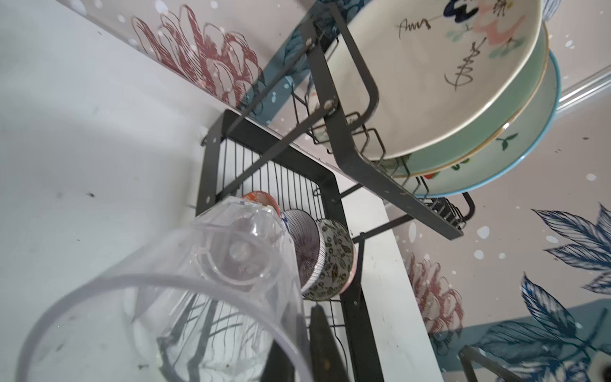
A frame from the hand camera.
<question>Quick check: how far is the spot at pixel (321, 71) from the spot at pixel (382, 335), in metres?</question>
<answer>0.518 m.</answer>
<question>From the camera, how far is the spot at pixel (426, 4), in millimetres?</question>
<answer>228 mm.</answer>
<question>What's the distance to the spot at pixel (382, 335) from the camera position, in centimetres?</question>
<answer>52.6 cm.</answer>
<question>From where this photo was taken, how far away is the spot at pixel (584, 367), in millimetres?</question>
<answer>516 mm.</answer>
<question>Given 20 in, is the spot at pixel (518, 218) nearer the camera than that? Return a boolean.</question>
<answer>False</answer>
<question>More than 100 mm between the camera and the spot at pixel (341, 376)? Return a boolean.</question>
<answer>False</answer>
